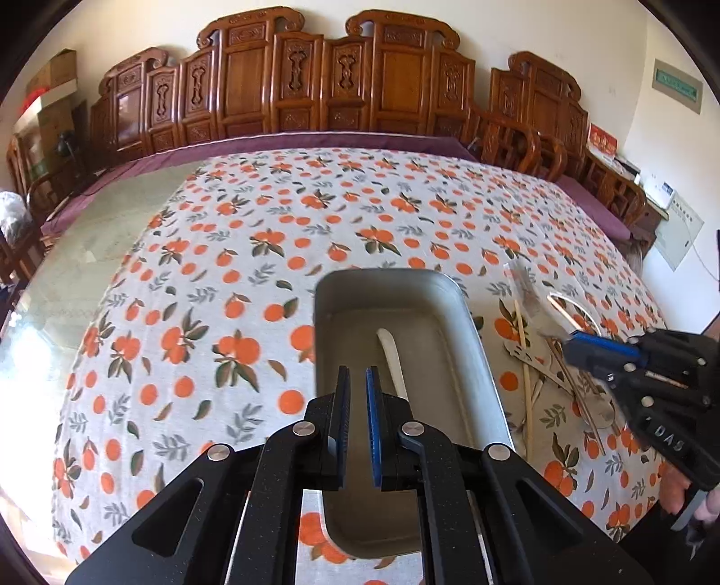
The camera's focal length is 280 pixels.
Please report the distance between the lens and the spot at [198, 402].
19.6 centimeters.
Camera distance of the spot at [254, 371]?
22.1 centimeters.
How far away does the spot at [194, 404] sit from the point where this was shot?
19.4 centimeters.
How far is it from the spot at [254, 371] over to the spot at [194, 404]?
6.3 centimeters.
